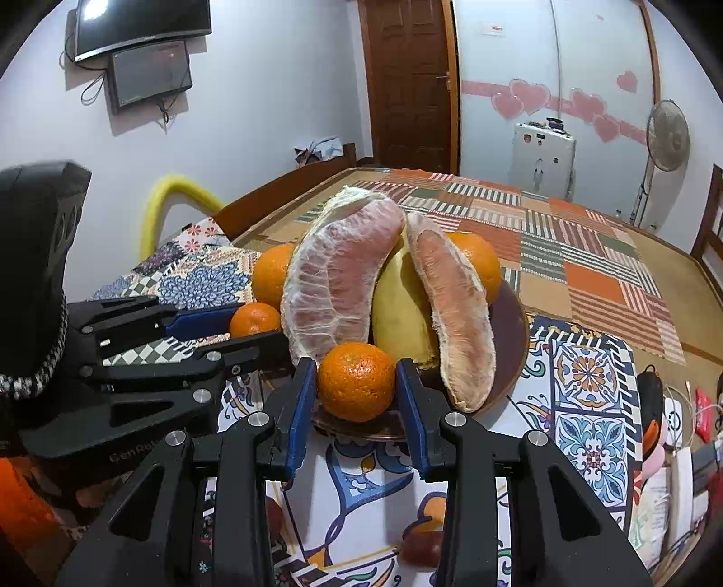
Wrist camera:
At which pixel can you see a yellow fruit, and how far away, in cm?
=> 400,312, 14.4 cm
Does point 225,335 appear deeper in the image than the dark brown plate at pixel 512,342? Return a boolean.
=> true
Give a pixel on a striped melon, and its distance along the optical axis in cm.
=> I can't tell, because I don't see any striped melon.
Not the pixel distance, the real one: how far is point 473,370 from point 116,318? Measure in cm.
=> 18.9 cm
